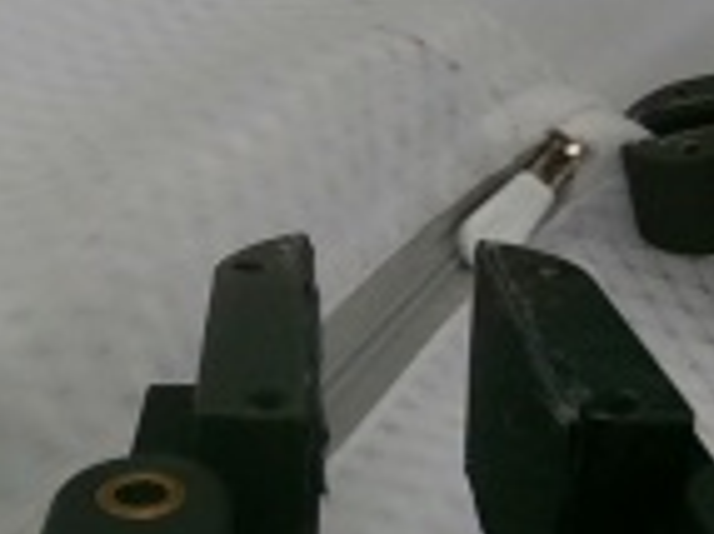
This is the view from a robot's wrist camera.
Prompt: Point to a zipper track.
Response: (401, 301)

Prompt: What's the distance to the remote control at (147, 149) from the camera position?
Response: No remote control visible

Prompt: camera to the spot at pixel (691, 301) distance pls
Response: Approx. 204 millimeters

